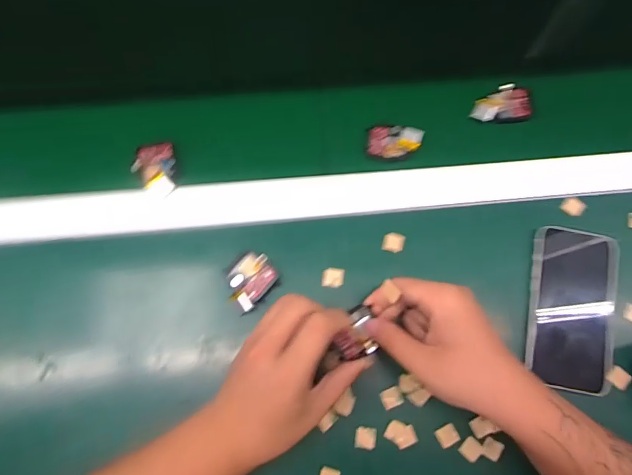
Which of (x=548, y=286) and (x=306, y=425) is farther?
(x=548, y=286)

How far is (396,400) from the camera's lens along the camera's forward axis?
0.361 m

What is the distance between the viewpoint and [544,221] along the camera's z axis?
1.314ft

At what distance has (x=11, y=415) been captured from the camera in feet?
1.208

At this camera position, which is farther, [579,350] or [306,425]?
[579,350]

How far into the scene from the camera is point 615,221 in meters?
0.399

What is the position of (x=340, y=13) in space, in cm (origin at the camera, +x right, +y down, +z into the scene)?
(5.8, -51.7, 97.9)

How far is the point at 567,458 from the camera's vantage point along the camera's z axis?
0.884 feet

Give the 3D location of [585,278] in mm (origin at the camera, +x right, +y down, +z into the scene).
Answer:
(250, 39, 377)

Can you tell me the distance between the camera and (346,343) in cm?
34.0

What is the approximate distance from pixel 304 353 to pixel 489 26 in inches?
35.71

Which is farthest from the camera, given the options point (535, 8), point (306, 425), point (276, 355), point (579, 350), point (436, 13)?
point (436, 13)

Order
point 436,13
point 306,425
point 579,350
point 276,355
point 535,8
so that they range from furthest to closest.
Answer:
point 436,13
point 535,8
point 579,350
point 306,425
point 276,355

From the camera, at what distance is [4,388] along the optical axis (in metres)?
0.371

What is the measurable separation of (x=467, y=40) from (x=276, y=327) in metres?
0.903

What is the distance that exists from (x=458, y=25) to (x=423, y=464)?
0.915 metres

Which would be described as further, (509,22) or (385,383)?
(509,22)

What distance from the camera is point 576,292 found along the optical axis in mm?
375

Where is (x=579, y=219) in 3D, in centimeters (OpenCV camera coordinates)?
(25.7, -1.7, 39.8)

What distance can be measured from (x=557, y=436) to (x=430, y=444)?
114 millimetres

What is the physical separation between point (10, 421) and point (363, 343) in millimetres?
315

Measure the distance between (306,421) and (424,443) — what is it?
118 millimetres

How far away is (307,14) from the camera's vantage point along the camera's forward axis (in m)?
0.981
